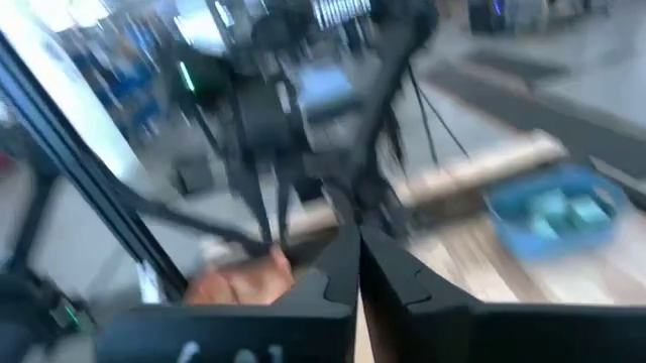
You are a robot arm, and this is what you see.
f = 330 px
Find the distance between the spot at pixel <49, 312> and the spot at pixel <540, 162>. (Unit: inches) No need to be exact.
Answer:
roughly 38 inches
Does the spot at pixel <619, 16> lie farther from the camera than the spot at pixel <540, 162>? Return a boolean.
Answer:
true
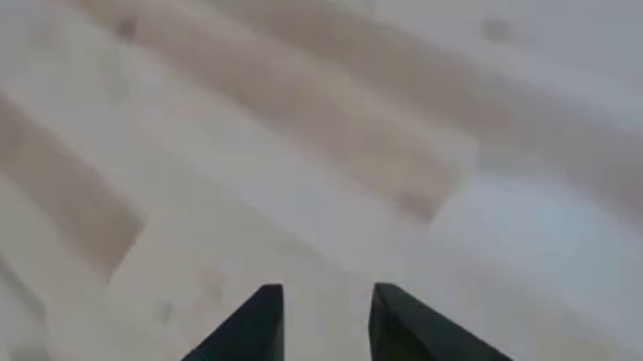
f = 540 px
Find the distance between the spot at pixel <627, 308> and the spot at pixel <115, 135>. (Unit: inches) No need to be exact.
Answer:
roughly 12 inches
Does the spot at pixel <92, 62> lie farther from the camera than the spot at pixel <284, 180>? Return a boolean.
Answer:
true
